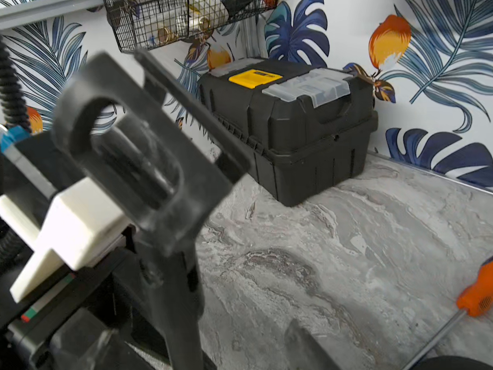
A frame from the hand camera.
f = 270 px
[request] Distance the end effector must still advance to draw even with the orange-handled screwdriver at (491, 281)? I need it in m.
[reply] 0.17 m in the pointing direction.
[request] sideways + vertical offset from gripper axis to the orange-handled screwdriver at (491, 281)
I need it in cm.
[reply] Go 32 cm to the right and 14 cm down.
